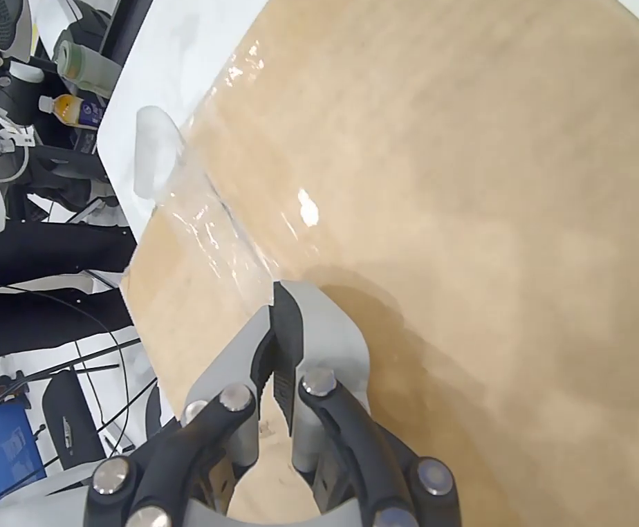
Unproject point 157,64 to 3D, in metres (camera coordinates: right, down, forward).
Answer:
(-0.214, -0.259, 0.426)

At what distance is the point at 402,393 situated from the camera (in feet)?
0.439

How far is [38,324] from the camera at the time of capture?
2.543 ft

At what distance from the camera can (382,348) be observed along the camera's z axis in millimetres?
138

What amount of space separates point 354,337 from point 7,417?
1.673 m

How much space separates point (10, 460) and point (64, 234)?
3.008 feet

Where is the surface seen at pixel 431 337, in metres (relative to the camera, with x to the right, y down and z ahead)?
(0.042, 0.031, 0.133)

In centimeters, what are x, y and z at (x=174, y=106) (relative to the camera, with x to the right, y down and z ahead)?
(-18.6, -19.6, 41.5)

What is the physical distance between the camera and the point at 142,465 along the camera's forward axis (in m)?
0.068

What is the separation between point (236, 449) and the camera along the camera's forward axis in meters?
0.079

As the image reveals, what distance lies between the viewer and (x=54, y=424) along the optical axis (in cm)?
110.3

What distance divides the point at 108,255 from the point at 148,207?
689mm

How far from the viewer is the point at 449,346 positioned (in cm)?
13.2

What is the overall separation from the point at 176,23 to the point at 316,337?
1.559 feet

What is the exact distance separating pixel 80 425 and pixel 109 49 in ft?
3.919

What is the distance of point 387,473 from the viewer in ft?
0.209

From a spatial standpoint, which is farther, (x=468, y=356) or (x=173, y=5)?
(x=173, y=5)

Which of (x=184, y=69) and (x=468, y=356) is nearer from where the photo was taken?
(x=468, y=356)

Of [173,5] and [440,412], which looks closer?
[440,412]

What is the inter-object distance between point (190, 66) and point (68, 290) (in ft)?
2.637

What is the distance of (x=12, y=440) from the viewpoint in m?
1.062
